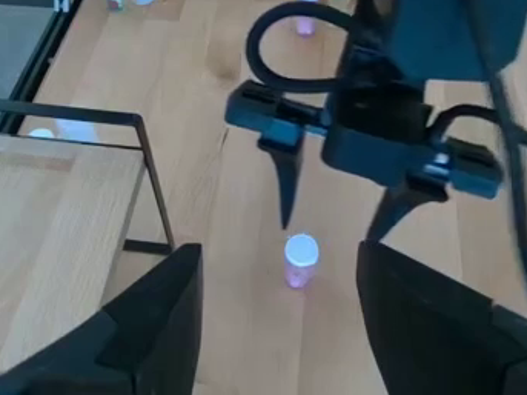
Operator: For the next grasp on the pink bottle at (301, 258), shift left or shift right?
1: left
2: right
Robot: 2
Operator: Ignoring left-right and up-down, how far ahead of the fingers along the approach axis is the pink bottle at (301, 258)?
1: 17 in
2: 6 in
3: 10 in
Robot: 3
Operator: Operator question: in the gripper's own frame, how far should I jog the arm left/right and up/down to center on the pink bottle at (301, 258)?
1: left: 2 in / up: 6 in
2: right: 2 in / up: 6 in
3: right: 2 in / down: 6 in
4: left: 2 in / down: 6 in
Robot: 3
